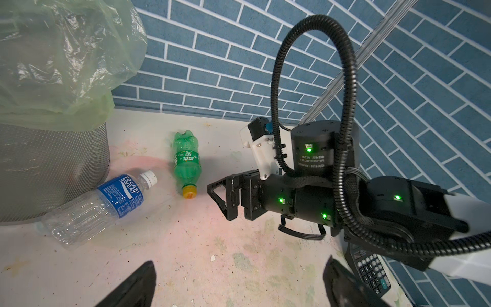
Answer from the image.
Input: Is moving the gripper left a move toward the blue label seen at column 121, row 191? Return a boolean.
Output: True
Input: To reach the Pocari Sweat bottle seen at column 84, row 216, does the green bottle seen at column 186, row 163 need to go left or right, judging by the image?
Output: left
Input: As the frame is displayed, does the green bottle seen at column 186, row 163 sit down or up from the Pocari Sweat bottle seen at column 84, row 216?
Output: up
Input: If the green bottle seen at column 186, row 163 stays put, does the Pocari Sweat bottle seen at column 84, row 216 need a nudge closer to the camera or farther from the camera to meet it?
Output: farther
